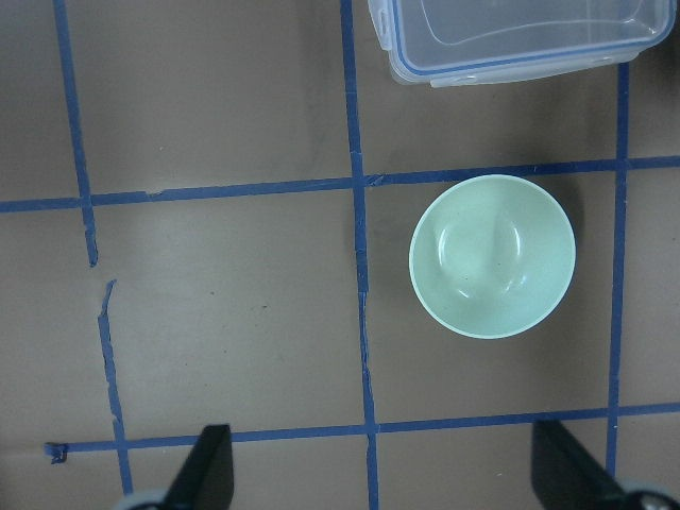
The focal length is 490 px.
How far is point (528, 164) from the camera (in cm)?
44.1
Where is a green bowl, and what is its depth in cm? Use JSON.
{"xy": [492, 255], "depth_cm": 45.0}
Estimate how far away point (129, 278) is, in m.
0.455
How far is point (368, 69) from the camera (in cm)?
42.6
